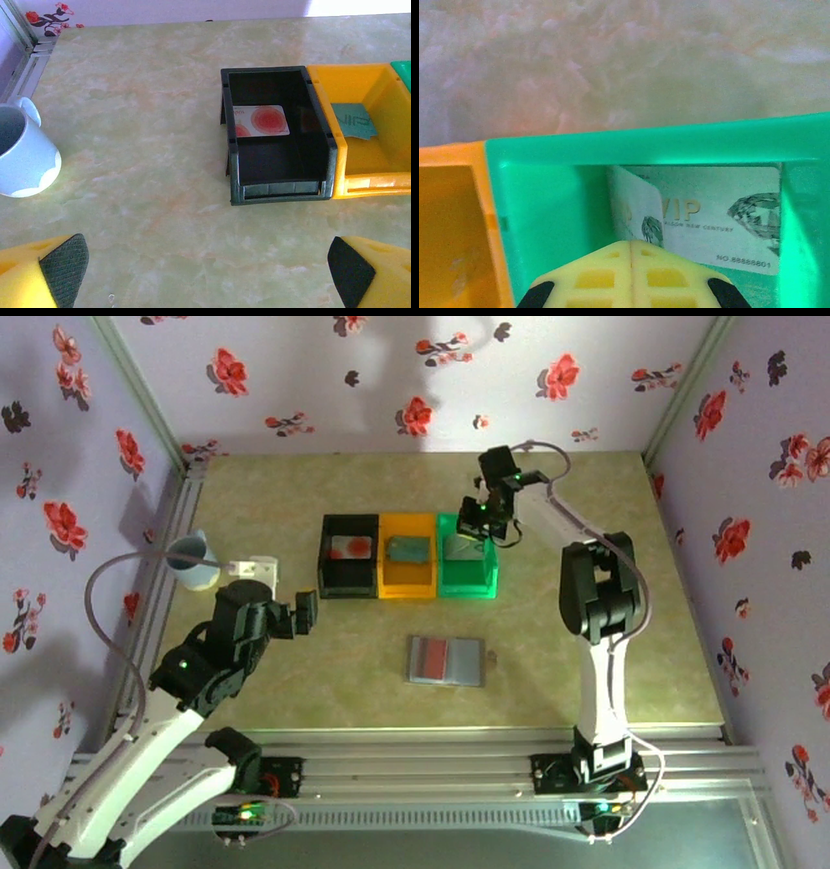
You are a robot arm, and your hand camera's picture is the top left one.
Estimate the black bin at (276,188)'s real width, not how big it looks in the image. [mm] 119
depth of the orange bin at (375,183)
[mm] 295
